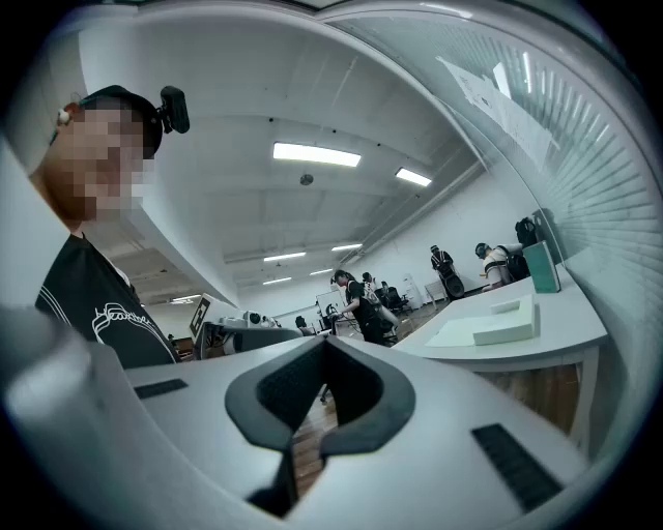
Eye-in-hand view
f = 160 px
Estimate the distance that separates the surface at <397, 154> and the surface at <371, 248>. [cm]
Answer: 368 centimeters
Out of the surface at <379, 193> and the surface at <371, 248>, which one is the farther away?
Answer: the surface at <371, 248>
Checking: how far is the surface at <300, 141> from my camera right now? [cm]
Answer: 232 centimeters
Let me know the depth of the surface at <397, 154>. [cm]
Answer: 313 centimeters
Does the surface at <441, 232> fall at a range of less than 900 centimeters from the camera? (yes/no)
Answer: yes
